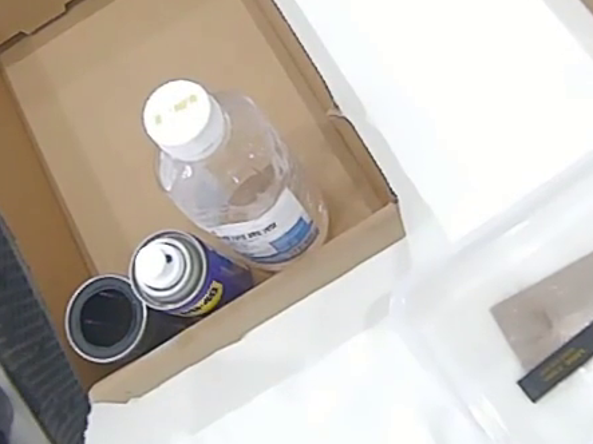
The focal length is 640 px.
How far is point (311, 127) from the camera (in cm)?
45.0
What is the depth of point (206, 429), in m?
0.414
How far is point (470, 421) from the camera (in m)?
0.391
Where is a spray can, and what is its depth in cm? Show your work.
Position in the image: (182, 274)
Edge pixels: (167, 312), (206, 246)
Apparent size = sqrt((206 - 167)**2 + (312 - 246)**2) = 77 px
True size ~ 4.0 cm
Depth = focal length * true size / apparent size = 640 * 4.0 / 77 = 33.2 cm
